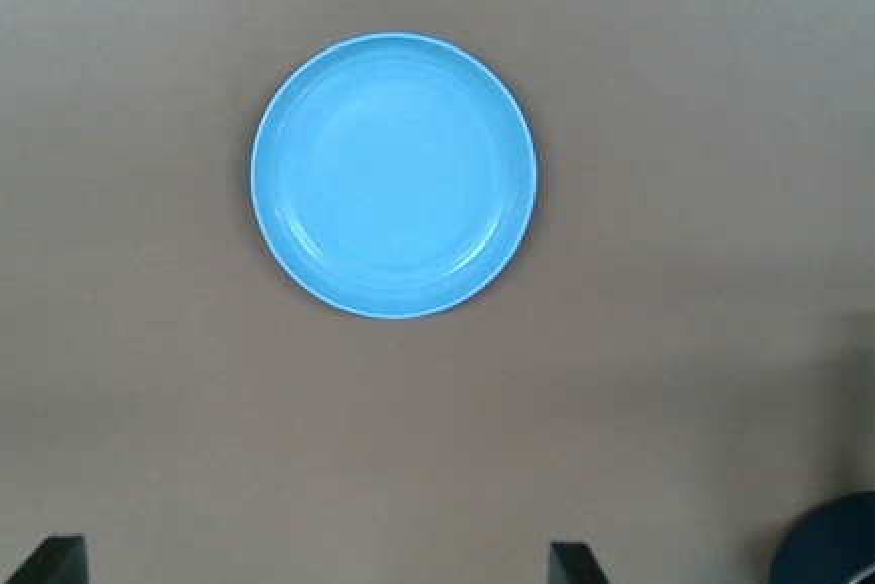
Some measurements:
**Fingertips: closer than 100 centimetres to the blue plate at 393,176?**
Yes

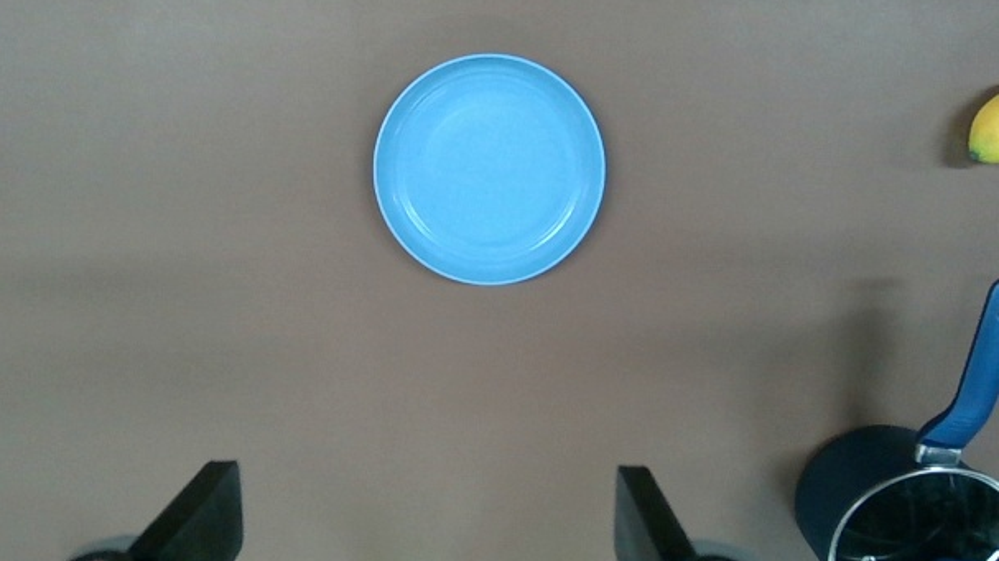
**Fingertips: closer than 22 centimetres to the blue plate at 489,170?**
No

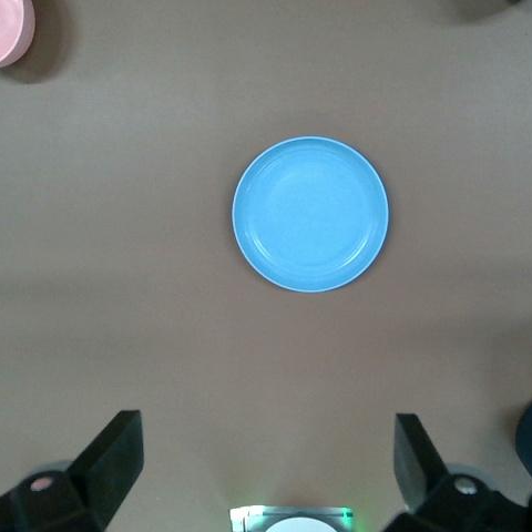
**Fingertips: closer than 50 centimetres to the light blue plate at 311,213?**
Yes

